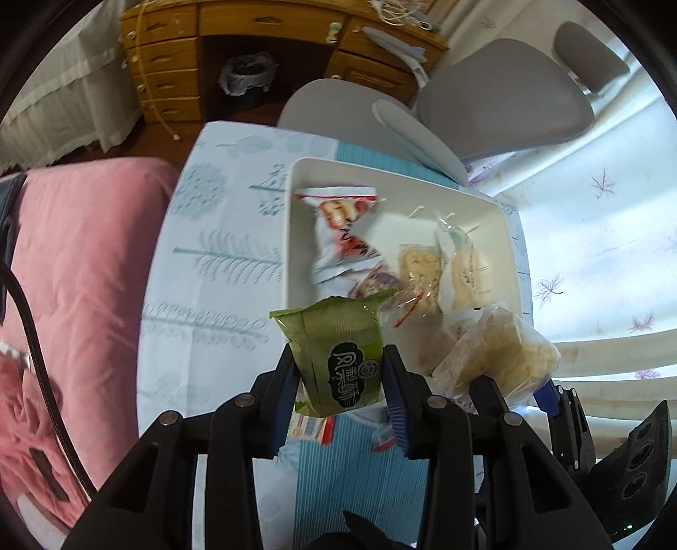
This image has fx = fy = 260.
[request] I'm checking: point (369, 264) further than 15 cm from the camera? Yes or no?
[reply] Yes.
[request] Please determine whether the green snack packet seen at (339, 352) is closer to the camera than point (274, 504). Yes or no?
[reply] Yes.
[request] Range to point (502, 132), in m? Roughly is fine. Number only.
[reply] 0.40
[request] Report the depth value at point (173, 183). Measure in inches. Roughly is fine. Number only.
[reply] 19
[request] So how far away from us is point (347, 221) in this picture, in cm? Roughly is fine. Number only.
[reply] 26
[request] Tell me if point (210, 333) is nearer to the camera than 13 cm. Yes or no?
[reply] No.
